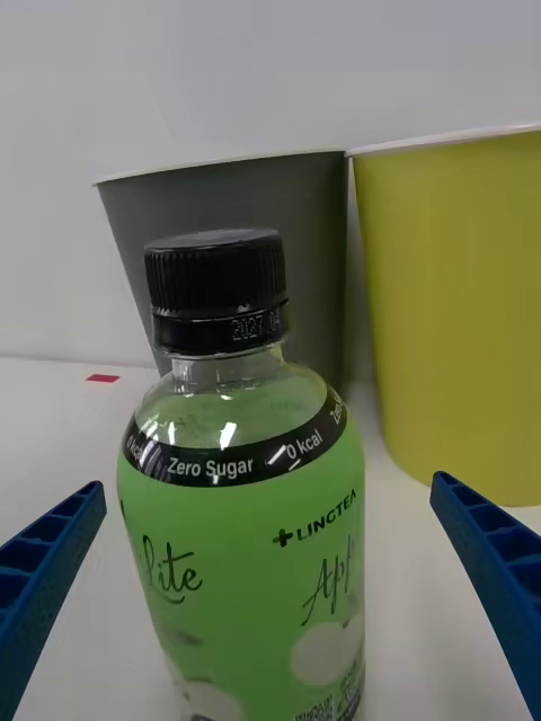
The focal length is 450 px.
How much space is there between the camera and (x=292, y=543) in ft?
0.30

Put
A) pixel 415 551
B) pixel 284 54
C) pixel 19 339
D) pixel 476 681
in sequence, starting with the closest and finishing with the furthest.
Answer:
pixel 476 681 < pixel 415 551 < pixel 284 54 < pixel 19 339

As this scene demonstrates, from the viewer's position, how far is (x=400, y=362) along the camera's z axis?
0.30 m

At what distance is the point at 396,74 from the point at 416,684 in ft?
1.40

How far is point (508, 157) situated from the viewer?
19.8cm

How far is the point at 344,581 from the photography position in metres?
0.10

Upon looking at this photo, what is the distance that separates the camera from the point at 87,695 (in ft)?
0.68

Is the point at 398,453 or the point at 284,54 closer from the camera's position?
the point at 398,453

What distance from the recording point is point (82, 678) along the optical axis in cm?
21.5

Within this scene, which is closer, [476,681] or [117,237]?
[476,681]

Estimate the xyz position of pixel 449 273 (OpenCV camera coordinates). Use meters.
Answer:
(0.100, -0.049, 0.240)

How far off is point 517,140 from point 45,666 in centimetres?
33.8

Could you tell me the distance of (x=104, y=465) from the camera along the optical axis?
38.6 centimetres

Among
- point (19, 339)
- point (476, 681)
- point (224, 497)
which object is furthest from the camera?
point (19, 339)

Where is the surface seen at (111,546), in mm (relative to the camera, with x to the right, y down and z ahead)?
(-104, 123, 294)

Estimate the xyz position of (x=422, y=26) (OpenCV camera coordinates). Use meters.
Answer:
(0.125, -0.271, 0.351)

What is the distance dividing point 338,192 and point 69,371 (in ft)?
1.51

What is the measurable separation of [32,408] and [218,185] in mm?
379

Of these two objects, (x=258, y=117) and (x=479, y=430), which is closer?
(x=479, y=430)

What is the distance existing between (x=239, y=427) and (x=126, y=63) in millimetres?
490

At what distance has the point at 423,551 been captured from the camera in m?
0.27

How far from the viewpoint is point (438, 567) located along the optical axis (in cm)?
25.5

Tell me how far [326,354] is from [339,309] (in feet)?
0.13
